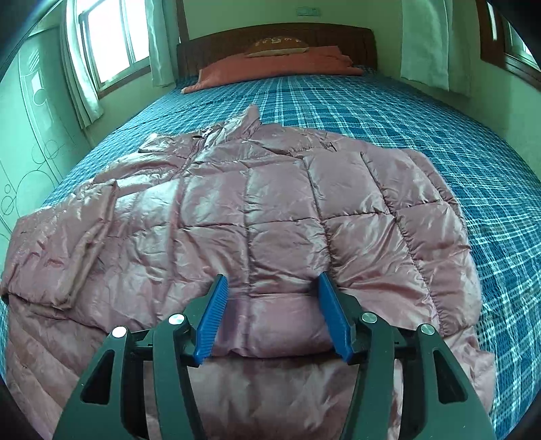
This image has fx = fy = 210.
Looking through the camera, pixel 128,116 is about 1.392m away.
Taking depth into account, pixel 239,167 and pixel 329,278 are 0.134m apart.
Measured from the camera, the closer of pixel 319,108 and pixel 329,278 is pixel 329,278.
